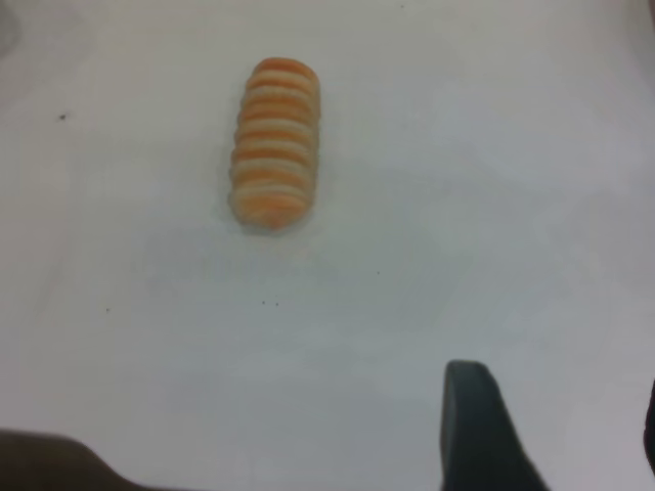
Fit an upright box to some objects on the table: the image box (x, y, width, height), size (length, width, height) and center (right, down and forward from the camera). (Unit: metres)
- orange striped bread roll: [229, 58, 91, 172]; [0.142, 0.062, 0.042]; [-0.039, -0.077, 0.487] m

